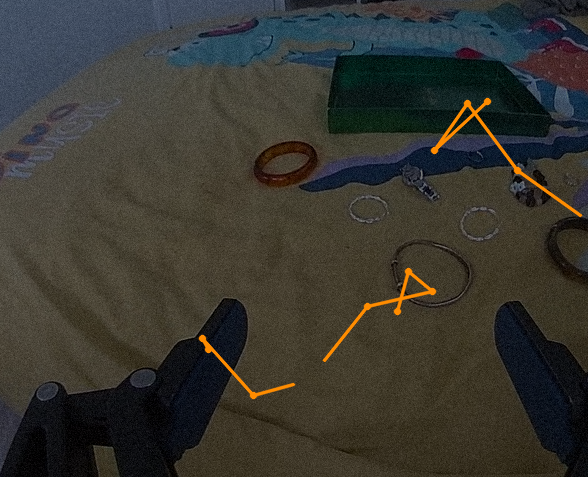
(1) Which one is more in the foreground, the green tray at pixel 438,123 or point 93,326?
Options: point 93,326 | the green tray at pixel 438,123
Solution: point 93,326
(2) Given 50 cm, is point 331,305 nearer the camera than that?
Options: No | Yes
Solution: Yes
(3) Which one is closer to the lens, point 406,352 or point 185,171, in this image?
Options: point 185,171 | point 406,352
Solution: point 406,352
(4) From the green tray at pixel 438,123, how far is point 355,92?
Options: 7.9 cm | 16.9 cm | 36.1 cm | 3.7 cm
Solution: 16.9 cm
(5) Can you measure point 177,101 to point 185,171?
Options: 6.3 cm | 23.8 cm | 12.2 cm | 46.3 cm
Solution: 23.8 cm
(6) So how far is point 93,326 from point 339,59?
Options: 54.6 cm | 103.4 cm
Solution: 54.6 cm
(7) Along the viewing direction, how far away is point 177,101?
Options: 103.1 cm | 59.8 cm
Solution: 59.8 cm
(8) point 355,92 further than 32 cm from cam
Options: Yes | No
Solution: Yes
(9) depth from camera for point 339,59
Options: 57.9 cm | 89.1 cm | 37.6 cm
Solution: 57.9 cm
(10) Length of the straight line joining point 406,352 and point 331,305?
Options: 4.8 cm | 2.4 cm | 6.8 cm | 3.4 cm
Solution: 6.8 cm
